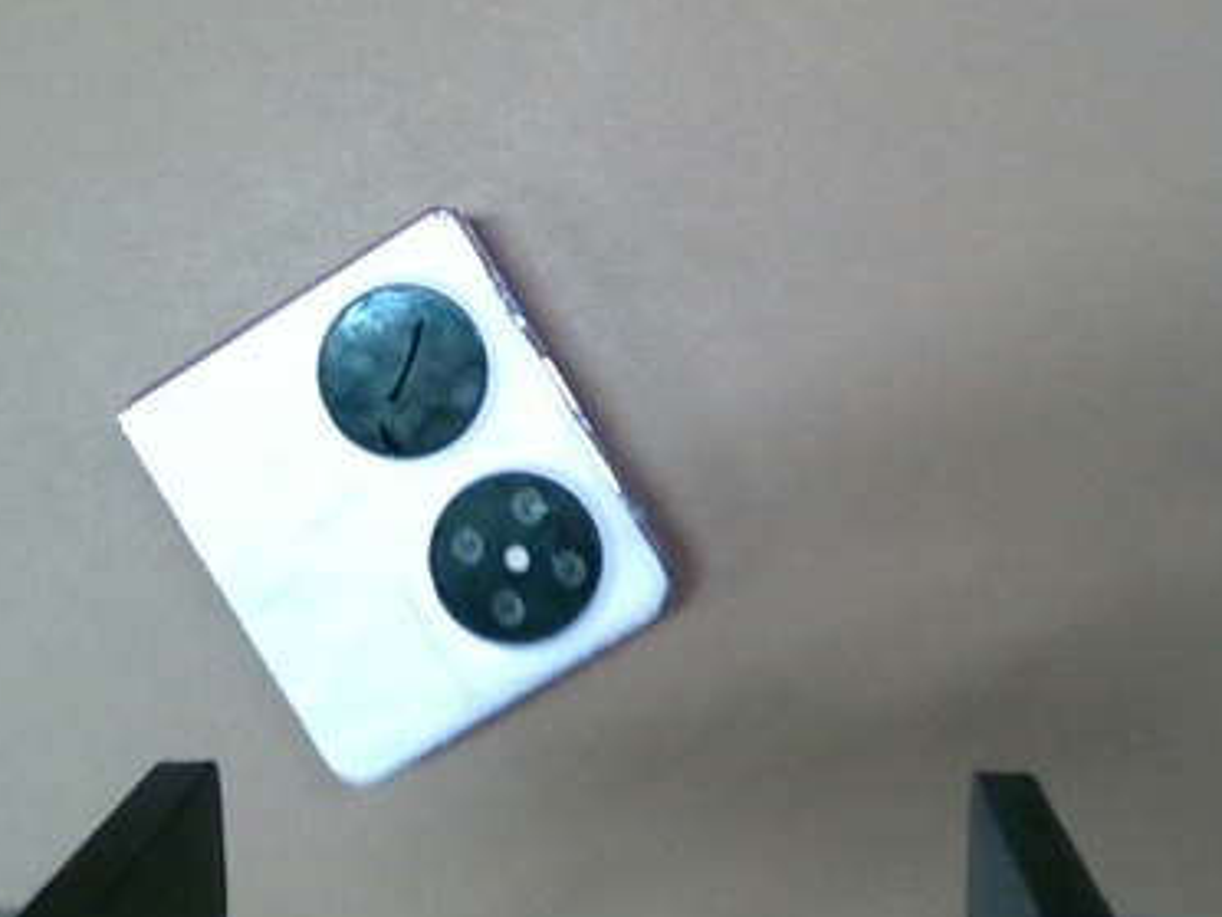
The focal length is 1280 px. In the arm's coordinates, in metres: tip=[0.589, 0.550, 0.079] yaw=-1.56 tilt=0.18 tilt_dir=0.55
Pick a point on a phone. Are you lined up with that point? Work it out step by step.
Phone: pixel (395, 534)
Where the gripper would land: (672, 663)
Gap right in the image ≈ -0.049 m
Gap up in the image ≈ 0.028 m
Image right, in the arm's axes = (cos(yaw), sin(yaw)) = (cos(-1.56), sin(-1.56)) = (0.011, -1.000)
Image up, in the arm's axes = (-sin(yaw), cos(yaw)) = (1.000, 0.011)
Move = gap right · image right + gap up · image up = -0.049 · (0.011, -1.000) + 0.028 · (1.000, 0.011) = (0.027, 0.049) m
Goal = tip + move = (0.589, 0.550) + (0.027, 0.049) = (0.616, 0.599) m
Length of the move = √(0.027² + 0.049²) = 0.056 m
Lined up (within 0.02 m)? 0.056 ≥ 0.02, so no
